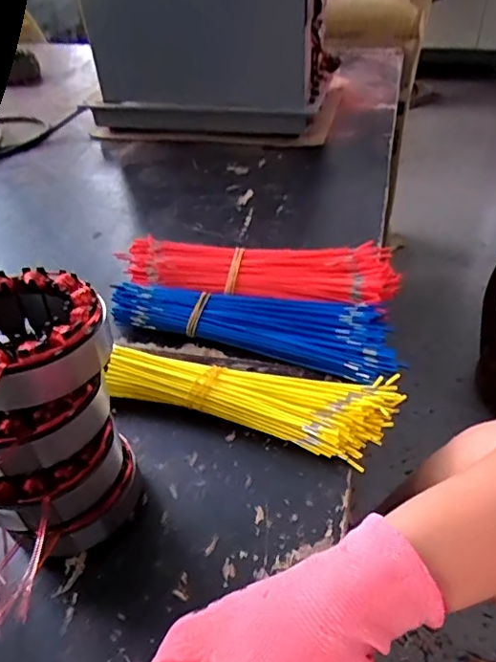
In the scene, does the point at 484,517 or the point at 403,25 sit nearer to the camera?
the point at 484,517

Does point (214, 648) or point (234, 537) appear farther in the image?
point (234, 537)

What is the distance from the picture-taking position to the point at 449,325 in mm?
1329

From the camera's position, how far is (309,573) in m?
0.218

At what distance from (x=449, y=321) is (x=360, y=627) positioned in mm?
1226

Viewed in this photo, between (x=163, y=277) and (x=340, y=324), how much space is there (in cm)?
17.4

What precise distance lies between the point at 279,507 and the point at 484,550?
154 millimetres

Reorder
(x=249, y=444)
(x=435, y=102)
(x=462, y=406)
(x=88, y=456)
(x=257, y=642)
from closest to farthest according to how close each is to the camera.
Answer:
(x=257, y=642) < (x=88, y=456) < (x=249, y=444) < (x=462, y=406) < (x=435, y=102)

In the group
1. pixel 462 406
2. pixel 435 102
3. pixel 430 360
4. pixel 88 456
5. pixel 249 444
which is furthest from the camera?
pixel 435 102

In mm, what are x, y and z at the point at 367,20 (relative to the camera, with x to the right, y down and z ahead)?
(242, -615, 1178)

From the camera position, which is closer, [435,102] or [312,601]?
[312,601]

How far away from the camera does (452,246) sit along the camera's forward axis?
1587 mm

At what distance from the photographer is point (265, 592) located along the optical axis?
21.7 centimetres

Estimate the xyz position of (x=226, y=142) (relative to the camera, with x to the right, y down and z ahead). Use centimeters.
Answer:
(-2.8, -26.4, 82.6)

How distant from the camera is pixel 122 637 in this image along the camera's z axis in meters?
0.301

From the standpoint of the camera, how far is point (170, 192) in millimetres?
718

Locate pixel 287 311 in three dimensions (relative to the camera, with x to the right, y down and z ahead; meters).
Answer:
(0.035, -0.016, 0.485)

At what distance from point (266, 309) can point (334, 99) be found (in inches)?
22.20

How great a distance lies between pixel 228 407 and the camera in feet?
1.327

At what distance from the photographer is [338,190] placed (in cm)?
72.4

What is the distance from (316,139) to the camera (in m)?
0.797

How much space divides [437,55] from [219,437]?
2.608 metres

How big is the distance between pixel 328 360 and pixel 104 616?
248 mm
